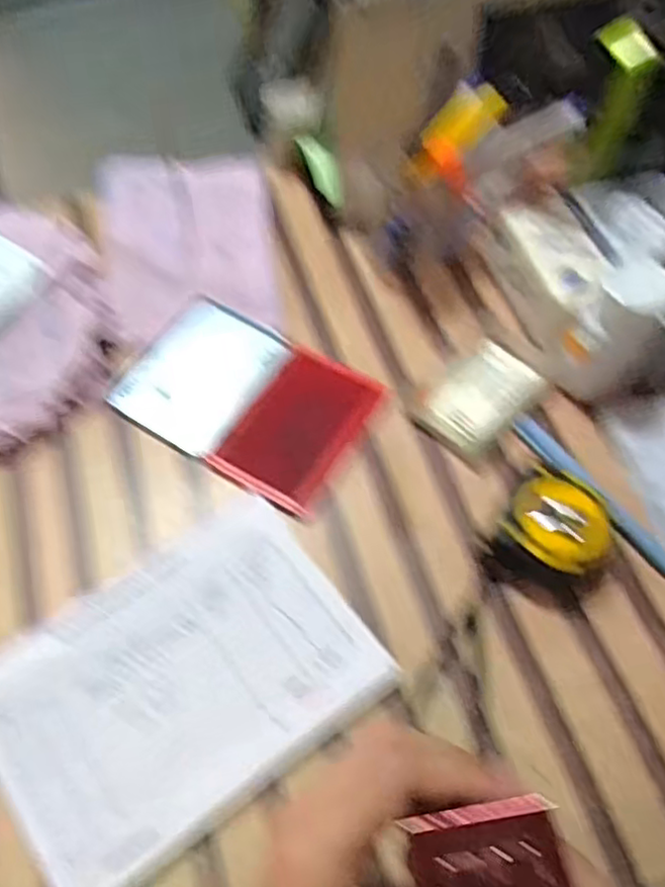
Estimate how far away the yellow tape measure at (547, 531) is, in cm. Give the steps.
Endpoints: (564, 475), (503, 582)
Actual span ≈ 7.5 cm
Span in pixels = √((564 - 503)² + (582 - 475)²) = 123 px
Focal length ≈ 690 px
Distance from the camera = focal length · actual span / span in pixels = 690 · 7.5 / 123 = 42.1 cm
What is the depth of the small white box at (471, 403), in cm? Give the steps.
Endpoints: (521, 358), (441, 445)
Actual span ≈ 8.4 cm
Span in pixels = √((521 - 441)² + (445 - 358)²) = 118 px
Distance from the camera = focal length · actual span / span in pixels = 690 · 8.4 / 118 = 49.1 cm
